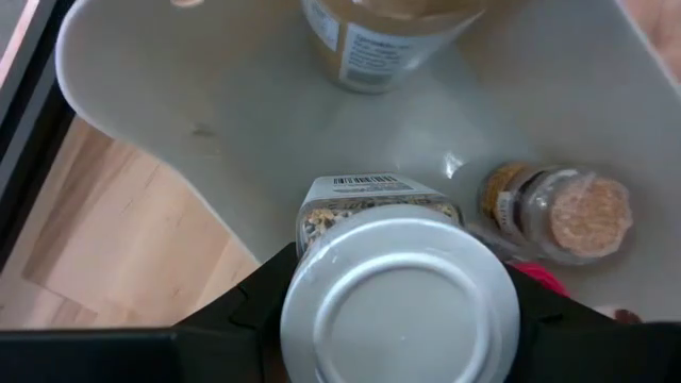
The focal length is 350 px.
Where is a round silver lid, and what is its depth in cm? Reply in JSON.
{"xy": [400, 314], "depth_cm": 6.2}
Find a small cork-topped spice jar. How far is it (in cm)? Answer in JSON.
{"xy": [557, 207], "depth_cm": 12.1}
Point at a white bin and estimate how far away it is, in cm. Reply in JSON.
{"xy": [195, 81], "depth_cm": 14.6}
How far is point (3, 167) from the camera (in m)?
0.16
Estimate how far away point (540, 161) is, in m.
0.17
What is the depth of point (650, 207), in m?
0.13
